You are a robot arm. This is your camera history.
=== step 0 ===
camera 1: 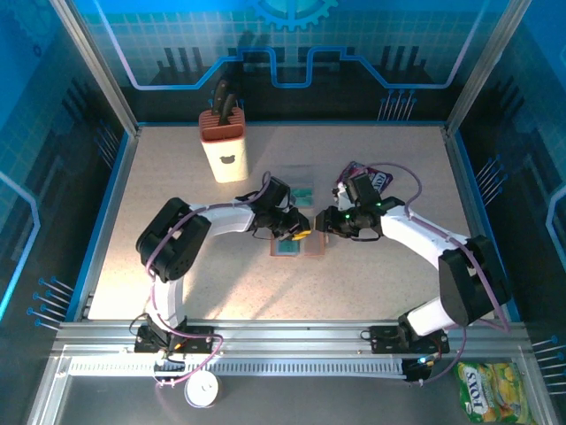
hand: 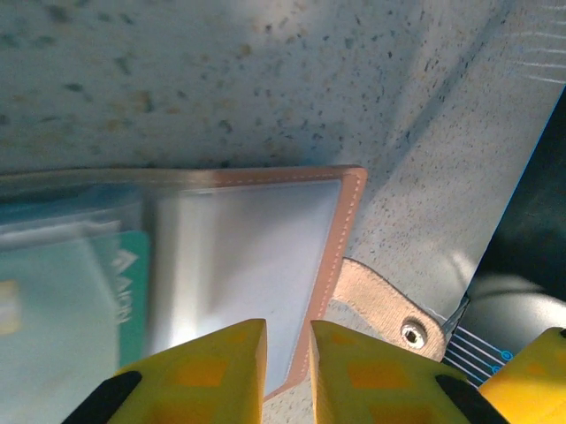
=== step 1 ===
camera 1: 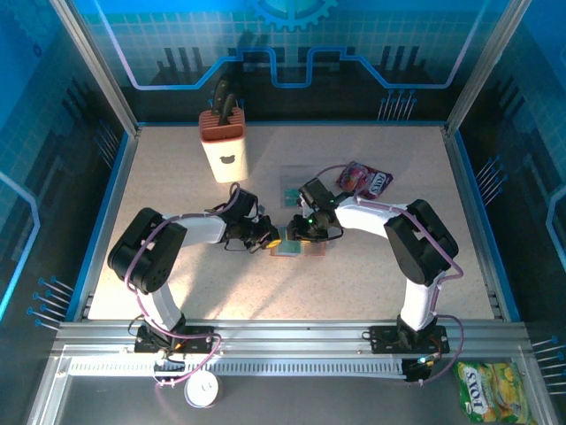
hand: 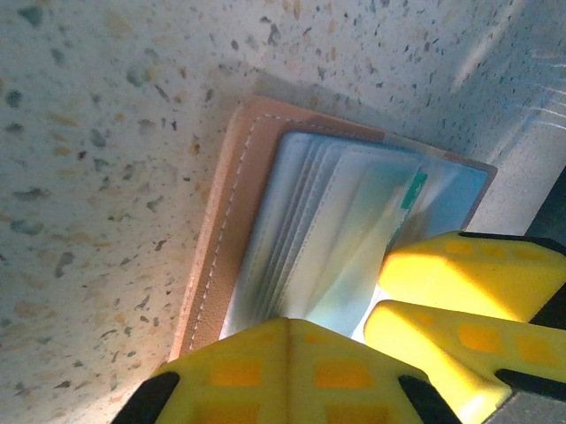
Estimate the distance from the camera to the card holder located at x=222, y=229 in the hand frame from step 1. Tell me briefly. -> Roughly 0.072 metres.
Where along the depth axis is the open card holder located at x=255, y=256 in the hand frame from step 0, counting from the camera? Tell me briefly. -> Roughly 0.102 metres from the viewpoint.
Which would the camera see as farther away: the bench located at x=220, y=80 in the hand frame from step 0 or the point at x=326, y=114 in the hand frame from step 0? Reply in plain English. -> Looks like the point at x=326, y=114 in the hand frame from step 0.
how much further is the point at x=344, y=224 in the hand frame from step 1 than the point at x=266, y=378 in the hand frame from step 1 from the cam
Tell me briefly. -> Approximately 0.031 metres.
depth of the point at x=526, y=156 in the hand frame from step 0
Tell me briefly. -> That's 0.439 metres.
